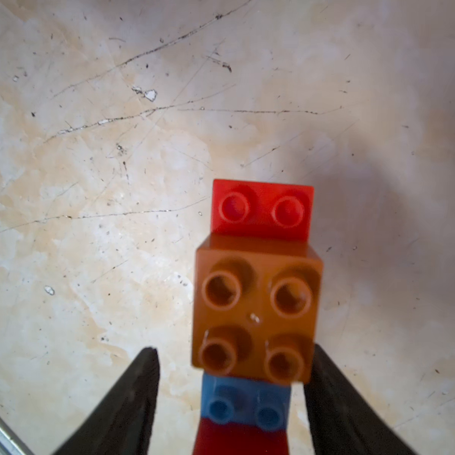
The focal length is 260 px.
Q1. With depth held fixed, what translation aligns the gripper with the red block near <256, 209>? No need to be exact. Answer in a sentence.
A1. Slide 1 cm right and 6 cm up.

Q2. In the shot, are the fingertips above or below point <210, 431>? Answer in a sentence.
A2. The fingertips appear above point <210, 431> in the shot.

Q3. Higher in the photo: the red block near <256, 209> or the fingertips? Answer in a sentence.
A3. The red block near <256, 209> is higher in the photo.

